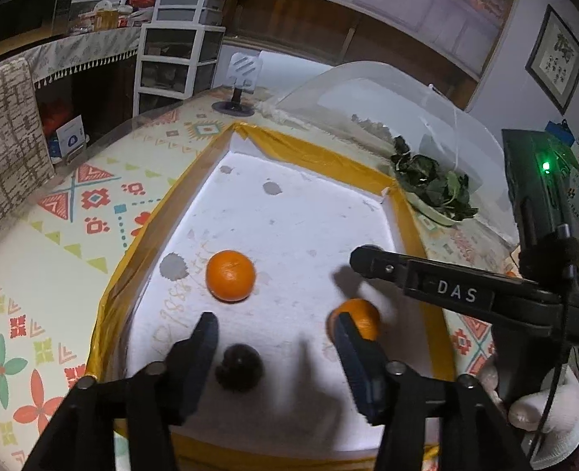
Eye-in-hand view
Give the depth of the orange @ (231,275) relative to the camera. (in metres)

0.160

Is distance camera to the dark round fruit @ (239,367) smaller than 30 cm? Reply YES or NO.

YES

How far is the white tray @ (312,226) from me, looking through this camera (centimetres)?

26.3

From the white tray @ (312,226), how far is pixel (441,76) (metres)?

1.606

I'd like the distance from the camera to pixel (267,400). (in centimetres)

13.4

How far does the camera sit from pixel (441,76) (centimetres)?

114.8

